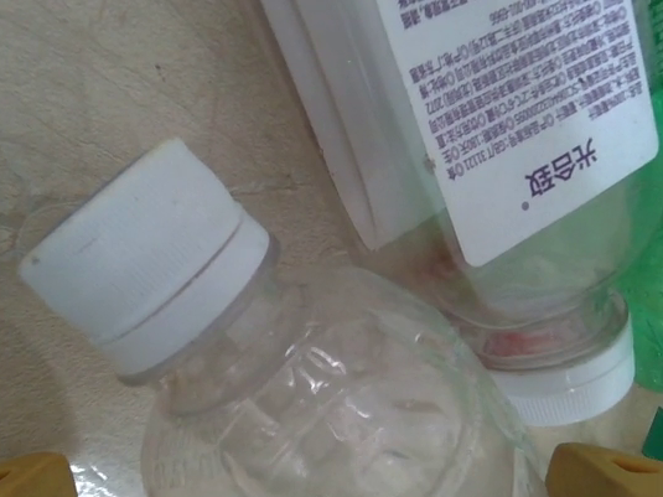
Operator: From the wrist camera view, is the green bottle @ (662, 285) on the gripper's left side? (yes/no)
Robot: no
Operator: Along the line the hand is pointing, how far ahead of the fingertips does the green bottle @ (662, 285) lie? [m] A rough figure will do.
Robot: 0.03 m more.
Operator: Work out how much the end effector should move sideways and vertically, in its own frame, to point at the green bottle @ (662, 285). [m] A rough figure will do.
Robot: It's 0.08 m right and 0.03 m up.
